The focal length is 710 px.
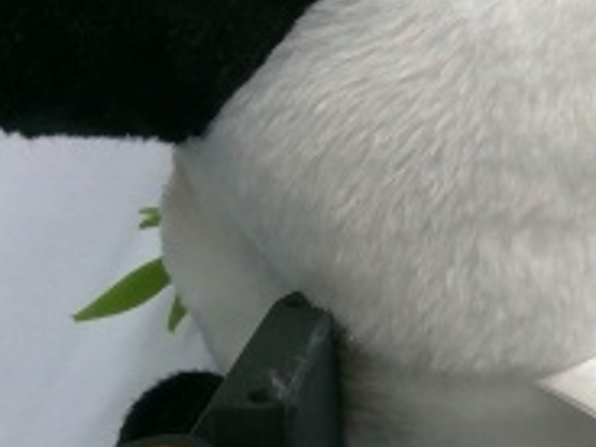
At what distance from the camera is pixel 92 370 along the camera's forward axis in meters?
0.240

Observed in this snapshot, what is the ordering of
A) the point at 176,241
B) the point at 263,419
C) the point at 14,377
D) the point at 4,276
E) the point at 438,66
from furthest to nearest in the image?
the point at 4,276 → the point at 14,377 → the point at 176,241 → the point at 438,66 → the point at 263,419

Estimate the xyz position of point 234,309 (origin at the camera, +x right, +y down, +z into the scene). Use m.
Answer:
(-0.009, 0.014, 0.114)

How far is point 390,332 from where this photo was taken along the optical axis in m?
0.088

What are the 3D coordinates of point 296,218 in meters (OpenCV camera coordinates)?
(0.000, -0.001, 0.094)

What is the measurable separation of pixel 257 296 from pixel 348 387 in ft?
0.067

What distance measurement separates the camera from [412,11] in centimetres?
8.6

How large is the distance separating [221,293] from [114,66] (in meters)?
0.042

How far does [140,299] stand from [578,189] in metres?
0.199

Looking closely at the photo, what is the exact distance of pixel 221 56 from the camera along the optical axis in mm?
83

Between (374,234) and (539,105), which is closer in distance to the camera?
(539,105)

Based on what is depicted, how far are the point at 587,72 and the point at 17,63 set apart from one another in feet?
0.215

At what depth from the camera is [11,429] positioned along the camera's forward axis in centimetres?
23.1

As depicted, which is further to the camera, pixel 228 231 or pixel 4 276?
pixel 4 276

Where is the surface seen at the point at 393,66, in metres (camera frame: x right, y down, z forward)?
(0.012, -0.019, 0.086)

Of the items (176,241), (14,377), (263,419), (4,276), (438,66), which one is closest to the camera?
(263,419)

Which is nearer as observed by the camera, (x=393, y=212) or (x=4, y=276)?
(x=393, y=212)

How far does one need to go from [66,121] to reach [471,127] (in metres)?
0.057

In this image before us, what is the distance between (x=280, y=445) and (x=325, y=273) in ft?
0.081

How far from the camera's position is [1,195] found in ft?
0.973

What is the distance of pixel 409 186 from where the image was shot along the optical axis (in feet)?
0.321

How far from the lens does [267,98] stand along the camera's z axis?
0.089 metres

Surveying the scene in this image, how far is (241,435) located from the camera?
72 mm
